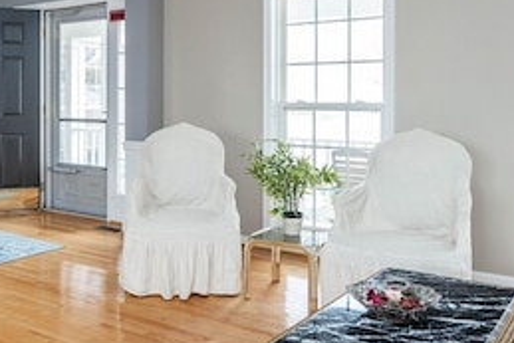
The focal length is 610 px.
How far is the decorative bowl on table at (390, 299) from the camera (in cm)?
195.3
